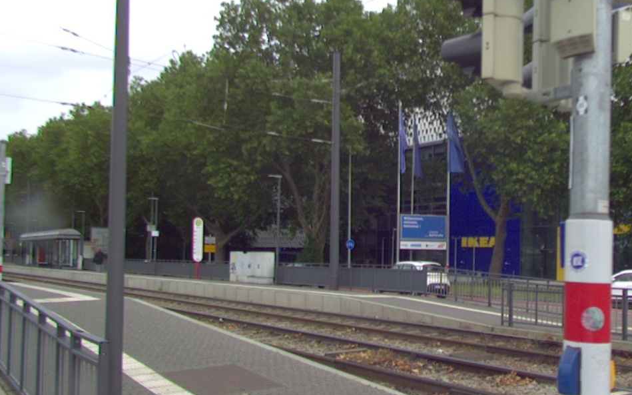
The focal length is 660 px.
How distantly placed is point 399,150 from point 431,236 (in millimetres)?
5556

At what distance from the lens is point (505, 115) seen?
114ft

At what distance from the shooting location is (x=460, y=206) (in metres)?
71.9

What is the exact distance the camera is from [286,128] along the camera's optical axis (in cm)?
4233

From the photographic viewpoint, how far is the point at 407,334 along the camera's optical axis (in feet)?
48.7

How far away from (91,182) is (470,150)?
38.1 metres

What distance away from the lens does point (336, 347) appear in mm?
12009

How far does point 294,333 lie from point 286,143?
90.1 ft

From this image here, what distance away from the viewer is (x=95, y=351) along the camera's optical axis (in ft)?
29.8

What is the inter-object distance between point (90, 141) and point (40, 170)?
30875 millimetres

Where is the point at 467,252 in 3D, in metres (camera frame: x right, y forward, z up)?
(16.48, 70.23, -5.75)

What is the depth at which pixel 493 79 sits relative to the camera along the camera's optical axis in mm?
2845

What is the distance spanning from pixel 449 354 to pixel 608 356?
2.67 m

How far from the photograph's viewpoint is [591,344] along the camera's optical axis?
11724mm

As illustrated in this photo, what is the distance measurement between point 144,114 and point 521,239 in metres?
38.5

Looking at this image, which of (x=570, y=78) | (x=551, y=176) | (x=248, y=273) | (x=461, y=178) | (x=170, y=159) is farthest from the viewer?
(x=170, y=159)

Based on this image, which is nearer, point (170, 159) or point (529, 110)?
point (529, 110)

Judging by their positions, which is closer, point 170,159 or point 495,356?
point 495,356

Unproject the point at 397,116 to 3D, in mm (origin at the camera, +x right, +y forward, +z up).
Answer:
(5780, 46509, 5500)

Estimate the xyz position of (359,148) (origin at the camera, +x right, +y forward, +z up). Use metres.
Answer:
(2.66, 39.89, 2.83)

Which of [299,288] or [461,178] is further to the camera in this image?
[461,178]

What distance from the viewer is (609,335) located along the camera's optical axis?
1339 cm

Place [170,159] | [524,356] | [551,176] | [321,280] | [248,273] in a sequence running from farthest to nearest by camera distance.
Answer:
[170,159], [551,176], [248,273], [321,280], [524,356]
